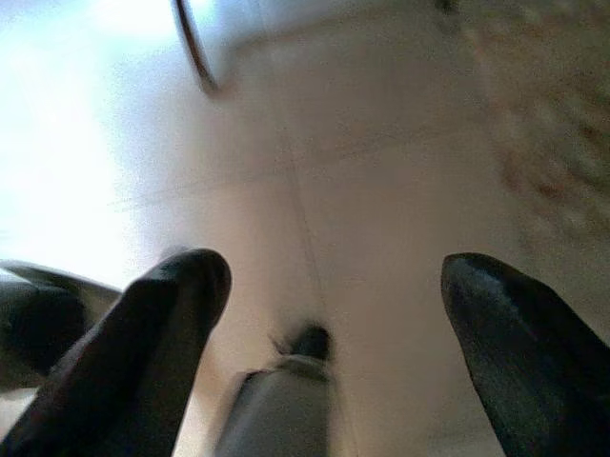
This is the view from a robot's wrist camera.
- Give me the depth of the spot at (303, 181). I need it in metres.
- Around 0.639 m.
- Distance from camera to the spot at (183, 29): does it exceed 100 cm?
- No.
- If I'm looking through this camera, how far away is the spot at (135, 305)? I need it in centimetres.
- Maybe 6.8 cm.
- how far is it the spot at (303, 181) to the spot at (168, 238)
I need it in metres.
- Approximately 0.247 m.
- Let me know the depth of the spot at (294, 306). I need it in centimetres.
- Approximately 63.4 cm.
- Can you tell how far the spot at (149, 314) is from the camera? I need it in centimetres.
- About 6.6 cm.
